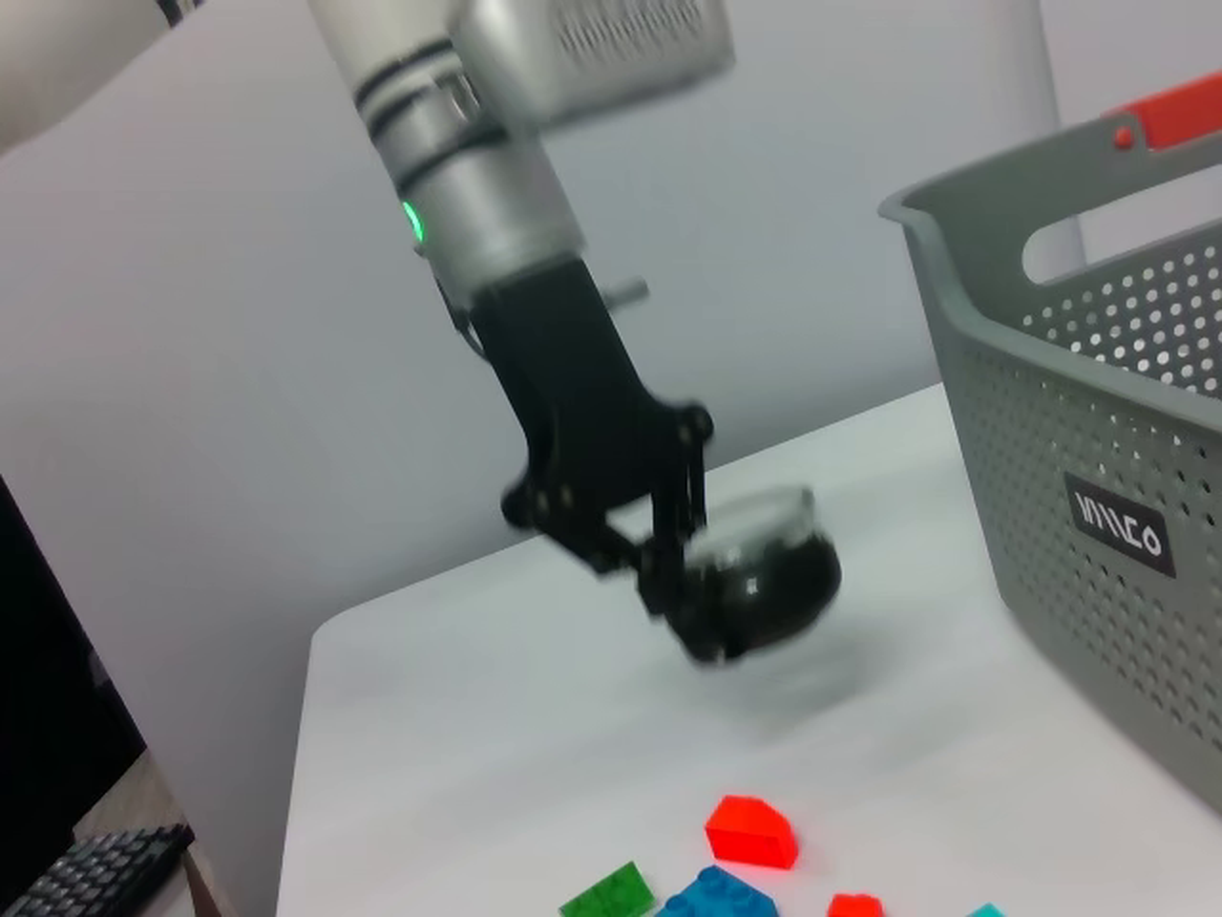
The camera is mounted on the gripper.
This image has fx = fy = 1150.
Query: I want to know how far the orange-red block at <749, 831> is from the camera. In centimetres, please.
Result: 43
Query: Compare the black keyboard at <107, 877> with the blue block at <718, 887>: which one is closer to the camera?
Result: blue block
